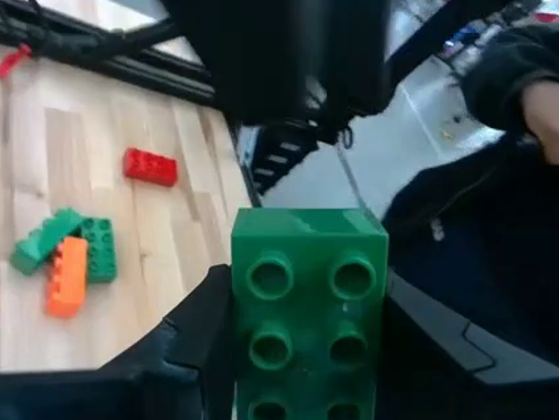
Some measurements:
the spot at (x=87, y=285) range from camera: 0.401 meters
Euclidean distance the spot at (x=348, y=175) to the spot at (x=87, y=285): 2.438 meters
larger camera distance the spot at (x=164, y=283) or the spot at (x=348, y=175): The spot at (x=348, y=175)
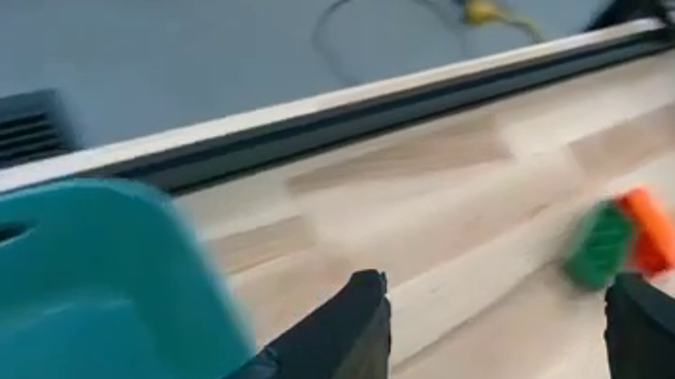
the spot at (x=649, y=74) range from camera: 0.553 meters
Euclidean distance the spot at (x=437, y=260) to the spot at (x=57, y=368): 0.205 meters
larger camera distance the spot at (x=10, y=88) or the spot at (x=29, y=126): The spot at (x=10, y=88)
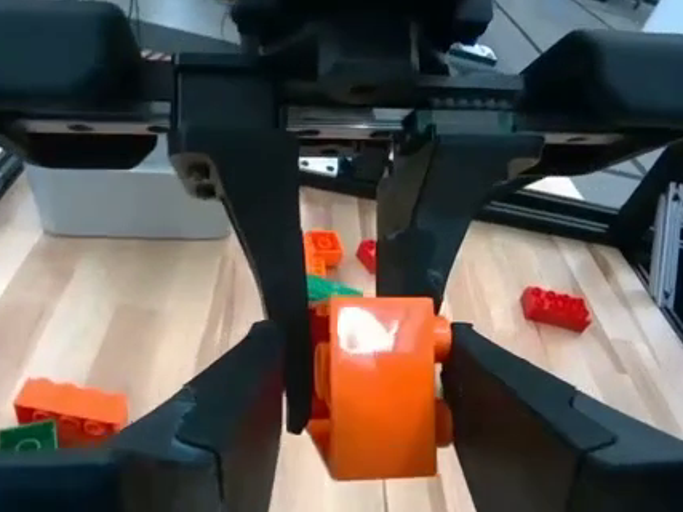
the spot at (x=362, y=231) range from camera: 0.586 meters
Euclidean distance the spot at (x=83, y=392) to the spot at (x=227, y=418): 0.304 meters
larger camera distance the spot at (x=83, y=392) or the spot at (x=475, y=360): The spot at (x=83, y=392)
